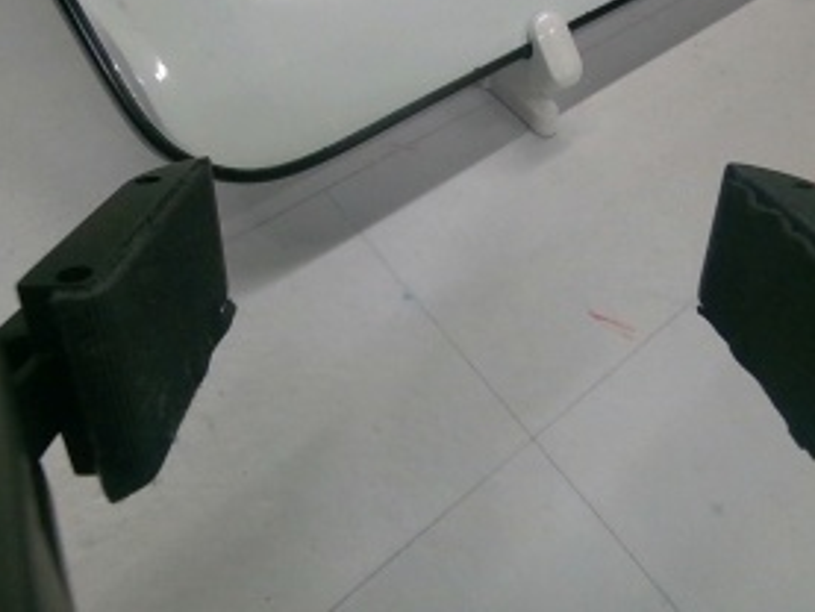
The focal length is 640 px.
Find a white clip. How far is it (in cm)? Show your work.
Position in the image: (525, 86)
Endpoints: (518, 113), (572, 36)
Size in pixels = sqrt((572 - 518)^2 + (113 - 36)^2) = 94 px
Real size ≈ 3.1 cm
Distance from the camera = focal length * real size / size in pixels = 640 * 3.1 / 94 = 21.1 cm
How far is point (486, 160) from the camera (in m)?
0.206
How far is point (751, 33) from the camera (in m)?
0.257
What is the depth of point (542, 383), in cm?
16.8
